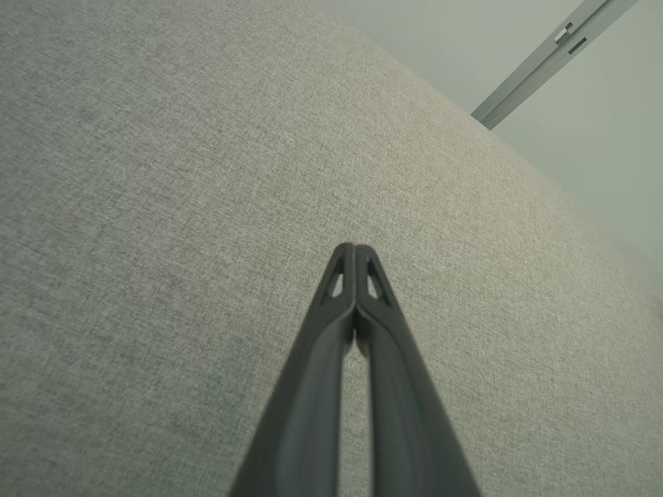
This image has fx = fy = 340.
the depth at the spot at [179, 46], in centimetres? Format: JSON
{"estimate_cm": 19.7}
In this picture, how far from the camera is the spot at [0, 33], in centimetres? Format: JSON
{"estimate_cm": 14.7}
How far does the camera sit from the spot at [14, 226], in centimetres? Format: JSON
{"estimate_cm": 12.0}
Say which is nearer to the lens: the spot at [619, 208] or the spot at [260, 111]. Format: JSON
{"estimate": "spot at [260, 111]"}
Find the depth of the spot at [282, 97]. Give it in centimetres. Format: JSON
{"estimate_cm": 22.1}
For the log: distance between the spot at [14, 226] and the spot at [534, 99], in centimetres? Format: JSON
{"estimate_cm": 78.9}
The spot at [260, 111] and the spot at [0, 33]: distance, in centimetres? Format: JSON
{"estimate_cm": 12.6}
How far off is the spot at [534, 99] from whoever took this picture, in centimetres? Format: JSON
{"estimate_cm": 64.0}
